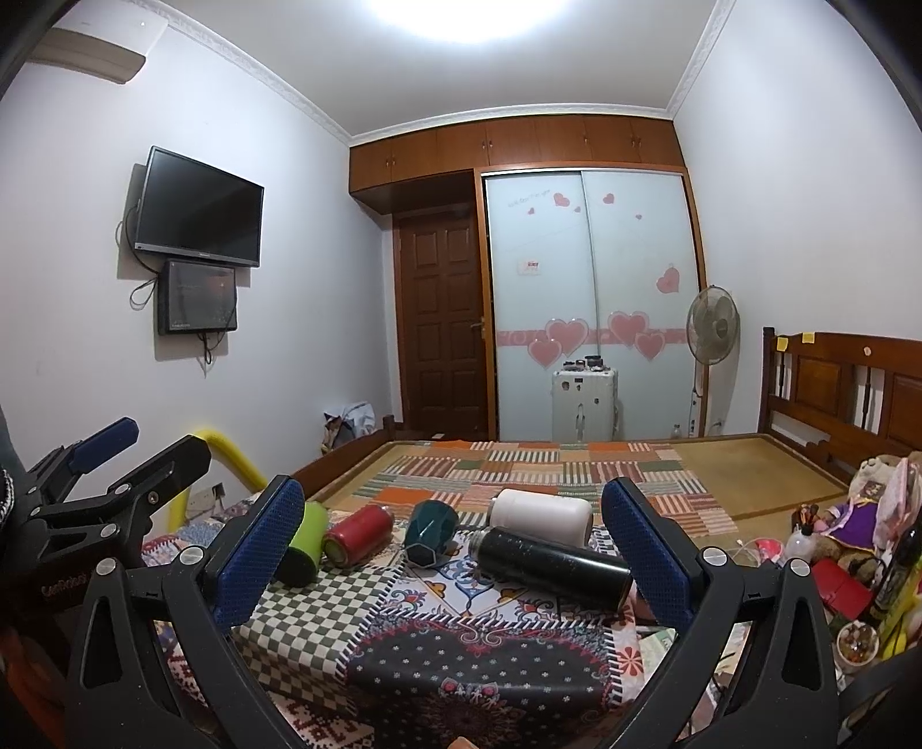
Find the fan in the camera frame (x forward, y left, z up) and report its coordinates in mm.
1499, -1377, 251

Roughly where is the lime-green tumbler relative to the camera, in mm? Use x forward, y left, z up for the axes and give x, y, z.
404, 191, -208

